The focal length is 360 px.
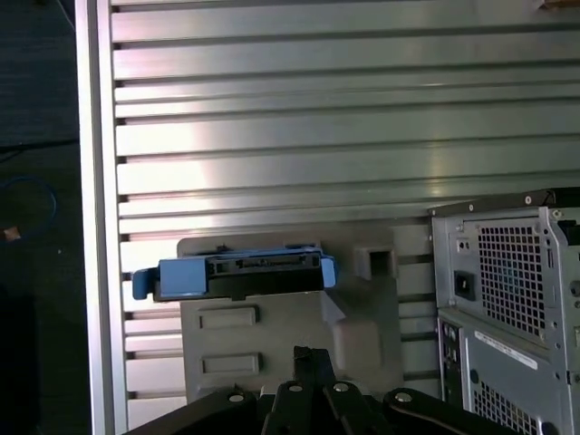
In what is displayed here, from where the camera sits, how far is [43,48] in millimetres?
1196

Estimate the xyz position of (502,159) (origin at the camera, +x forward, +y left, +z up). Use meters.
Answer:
(0.375, -0.224, 0.066)

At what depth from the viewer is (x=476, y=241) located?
30.6 cm

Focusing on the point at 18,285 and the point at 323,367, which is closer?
the point at 323,367

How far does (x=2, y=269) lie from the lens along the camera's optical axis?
1.148 meters

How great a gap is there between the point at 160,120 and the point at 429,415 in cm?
35.7

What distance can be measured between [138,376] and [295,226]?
0.720 feet

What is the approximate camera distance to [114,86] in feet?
1.210

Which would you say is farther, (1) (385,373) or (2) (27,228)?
(2) (27,228)

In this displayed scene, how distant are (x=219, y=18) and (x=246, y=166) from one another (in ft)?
0.518

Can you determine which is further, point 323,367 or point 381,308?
point 381,308

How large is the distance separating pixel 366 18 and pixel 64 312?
48.35 inches

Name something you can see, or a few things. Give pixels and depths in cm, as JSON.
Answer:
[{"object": "disk", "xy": [240, 275], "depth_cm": 21.0}]

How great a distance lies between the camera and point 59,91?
1.189m

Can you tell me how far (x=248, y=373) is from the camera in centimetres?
34.3

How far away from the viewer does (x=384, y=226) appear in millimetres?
369

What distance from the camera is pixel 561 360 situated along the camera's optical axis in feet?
0.651

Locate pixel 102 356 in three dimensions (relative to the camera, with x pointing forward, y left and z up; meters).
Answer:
(0.357, 0.188, -0.135)
